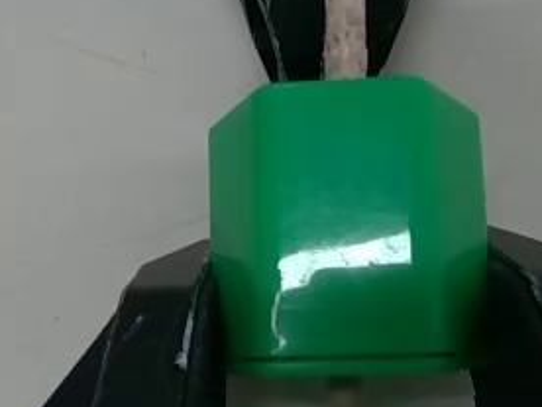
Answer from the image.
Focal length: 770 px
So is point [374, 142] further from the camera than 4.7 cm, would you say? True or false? True
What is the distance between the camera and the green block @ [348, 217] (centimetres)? Maybe 8.0 cm.
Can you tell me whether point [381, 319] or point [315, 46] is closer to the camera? Point [381, 319] is the nearer one.
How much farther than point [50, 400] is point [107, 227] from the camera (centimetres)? Around 3.6 cm, I think.
